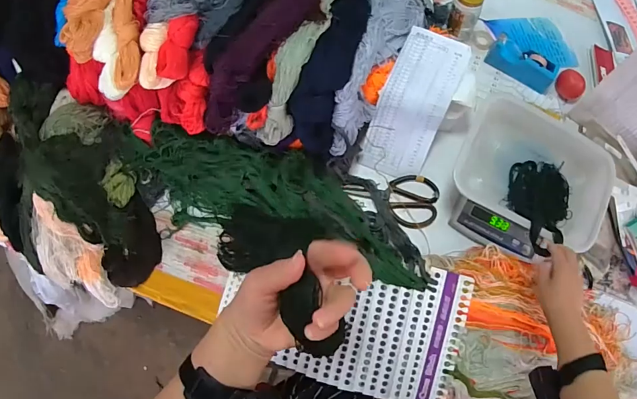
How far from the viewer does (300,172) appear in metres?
0.75

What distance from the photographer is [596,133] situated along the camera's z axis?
0.72 meters

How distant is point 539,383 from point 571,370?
51 millimetres

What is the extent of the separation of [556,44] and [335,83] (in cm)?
58.0

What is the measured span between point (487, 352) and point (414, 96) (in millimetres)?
478

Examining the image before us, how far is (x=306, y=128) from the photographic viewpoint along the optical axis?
2.200ft

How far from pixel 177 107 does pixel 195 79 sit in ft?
0.25

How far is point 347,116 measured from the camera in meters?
0.65

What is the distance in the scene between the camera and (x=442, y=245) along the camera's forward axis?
0.74 metres

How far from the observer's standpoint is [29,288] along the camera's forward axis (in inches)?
46.87

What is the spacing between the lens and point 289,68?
1.983ft

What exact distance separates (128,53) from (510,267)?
2.532ft

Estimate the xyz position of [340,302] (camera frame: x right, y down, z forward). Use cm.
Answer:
(1.6, 7.8, 30.3)

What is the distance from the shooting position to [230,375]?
0.34 meters

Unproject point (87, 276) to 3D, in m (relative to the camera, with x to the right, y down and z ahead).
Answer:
(-0.500, 0.145, 0.759)

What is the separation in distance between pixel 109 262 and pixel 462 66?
0.79m

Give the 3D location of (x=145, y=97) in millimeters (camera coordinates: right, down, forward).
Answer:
(-314, -189, 676)

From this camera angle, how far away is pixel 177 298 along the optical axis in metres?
0.77
